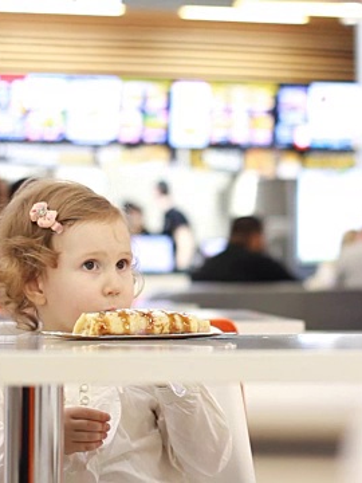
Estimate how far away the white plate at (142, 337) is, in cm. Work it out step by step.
Edge pixels: (47, 336), (223, 333)
Real size: about 19.7 cm
Size in the image = sqrt((223 - 47)^2 + (336 - 333)^2) = 176 px
Focal length: about 1210 px
Distance = focal length * real size / size in the image = 1210 * 19.7 / 176 = 135.4 cm
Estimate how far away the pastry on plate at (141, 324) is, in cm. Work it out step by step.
Edge pixels: (73, 325), (209, 322)
Real size: about 15.5 cm
Size in the image = sqrt((209 - 73)^2 + (325 - 322)^2) = 136 px
Distance = focal length * real size / size in the image = 1210 * 15.5 / 136 = 137.9 cm
